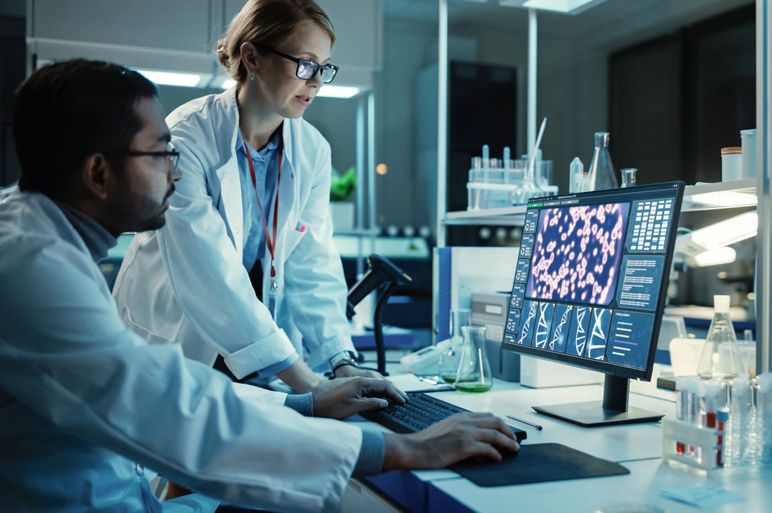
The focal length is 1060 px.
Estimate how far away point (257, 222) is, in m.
2.393
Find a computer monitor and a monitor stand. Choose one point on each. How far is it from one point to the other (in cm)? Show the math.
Computer monitor: at (594, 291), depth ≈ 190.8 cm
Monitor stand: at (603, 408), depth ≈ 194.8 cm
Offset across the image ≈ 21.9 cm
Depth offset = 194.8 - 190.8 = 4.0 cm
Straight-line distance = √(offset across the image² + depth offset²) = √(21.9² + 4.0²) = 22.3 cm
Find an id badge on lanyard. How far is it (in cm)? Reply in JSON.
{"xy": [262, 214], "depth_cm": 237.8}
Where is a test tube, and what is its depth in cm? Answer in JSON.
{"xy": [738, 420], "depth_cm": 162.5}
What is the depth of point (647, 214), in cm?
184.1
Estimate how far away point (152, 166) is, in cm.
158.8
